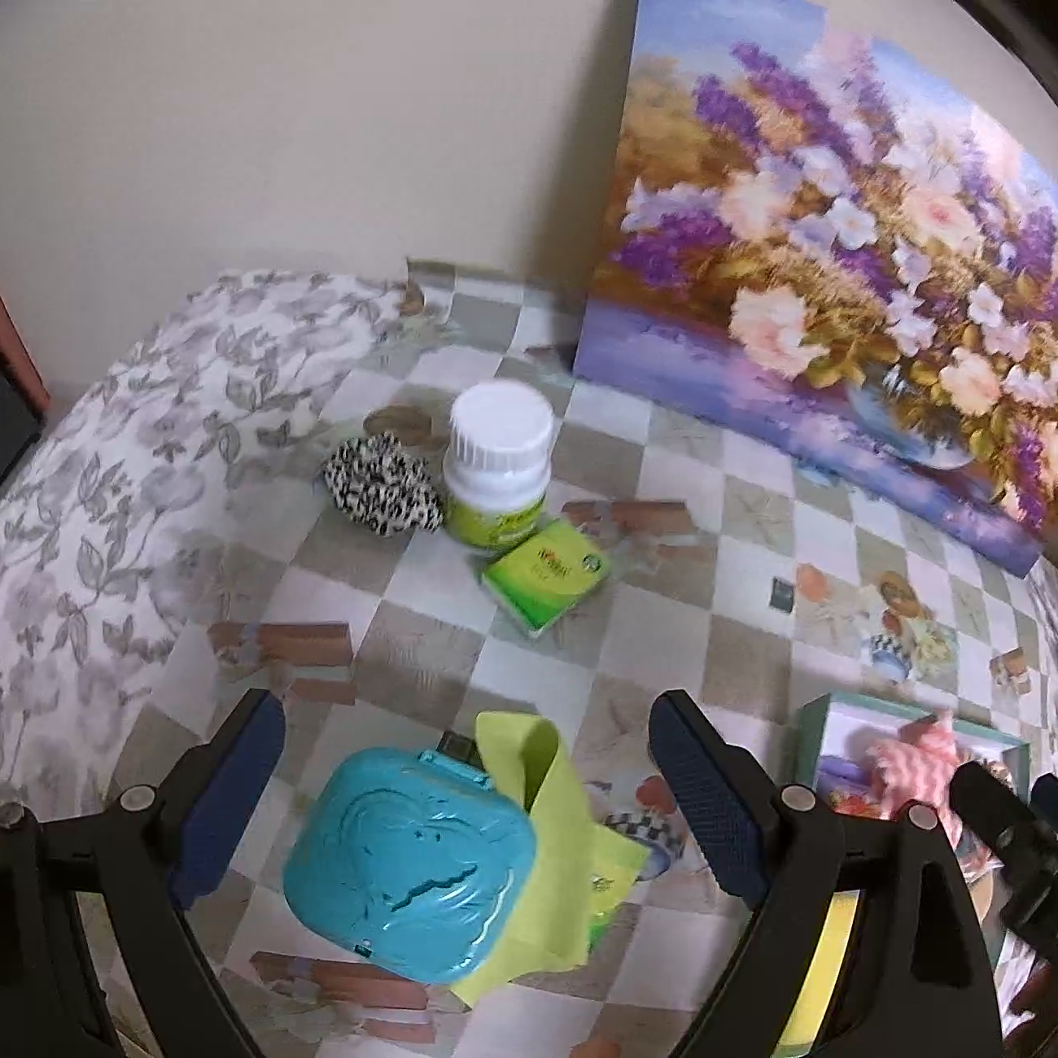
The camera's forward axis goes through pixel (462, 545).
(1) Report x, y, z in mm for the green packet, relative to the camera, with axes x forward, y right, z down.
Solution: (276, 48, 13)
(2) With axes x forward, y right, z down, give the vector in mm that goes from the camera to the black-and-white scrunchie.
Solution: (299, -50, -45)
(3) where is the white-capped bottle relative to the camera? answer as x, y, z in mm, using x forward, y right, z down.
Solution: (233, 17, -44)
